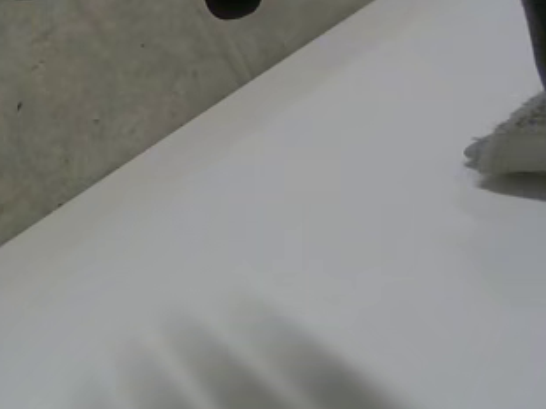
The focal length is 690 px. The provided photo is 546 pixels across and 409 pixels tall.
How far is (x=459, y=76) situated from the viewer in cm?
40.6

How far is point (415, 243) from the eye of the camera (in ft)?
0.896

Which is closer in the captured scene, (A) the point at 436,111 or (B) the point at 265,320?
(B) the point at 265,320

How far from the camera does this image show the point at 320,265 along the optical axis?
0.294 metres

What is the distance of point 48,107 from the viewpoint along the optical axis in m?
0.629

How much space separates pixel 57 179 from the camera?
64.2 centimetres

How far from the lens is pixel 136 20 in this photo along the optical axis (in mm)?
650

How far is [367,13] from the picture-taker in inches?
28.25

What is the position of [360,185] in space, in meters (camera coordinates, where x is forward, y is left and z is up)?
(0.346, -0.043, 0.010)

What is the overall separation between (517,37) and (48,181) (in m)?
0.429

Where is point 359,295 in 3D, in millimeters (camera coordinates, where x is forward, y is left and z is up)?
(260, -32, -34)

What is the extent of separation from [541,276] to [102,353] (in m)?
0.196

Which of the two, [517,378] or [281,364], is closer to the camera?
[517,378]

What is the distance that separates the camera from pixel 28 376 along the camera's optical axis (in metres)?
0.337

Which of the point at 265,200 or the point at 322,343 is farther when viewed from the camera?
the point at 265,200

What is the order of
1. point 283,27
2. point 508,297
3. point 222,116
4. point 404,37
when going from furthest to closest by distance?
point 283,27 > point 222,116 > point 404,37 > point 508,297

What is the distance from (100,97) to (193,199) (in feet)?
0.796

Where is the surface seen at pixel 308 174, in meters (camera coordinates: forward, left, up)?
(0.393, -0.019, 0.017)

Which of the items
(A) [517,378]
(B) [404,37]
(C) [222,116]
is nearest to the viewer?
(A) [517,378]

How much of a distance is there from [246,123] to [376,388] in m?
0.373

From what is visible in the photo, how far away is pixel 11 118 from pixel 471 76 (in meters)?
0.415

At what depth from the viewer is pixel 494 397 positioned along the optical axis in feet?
0.615

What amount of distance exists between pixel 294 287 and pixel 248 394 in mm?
61
